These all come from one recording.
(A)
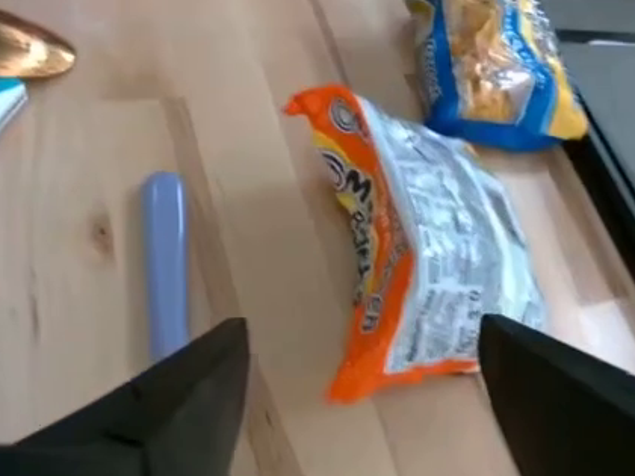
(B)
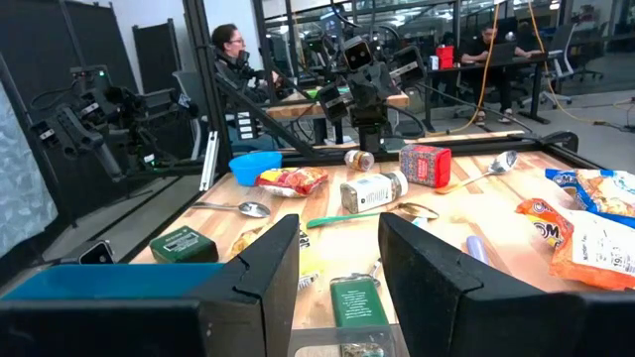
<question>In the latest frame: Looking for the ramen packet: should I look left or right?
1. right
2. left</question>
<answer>1</answer>
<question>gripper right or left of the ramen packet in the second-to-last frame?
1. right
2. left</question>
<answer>2</answer>
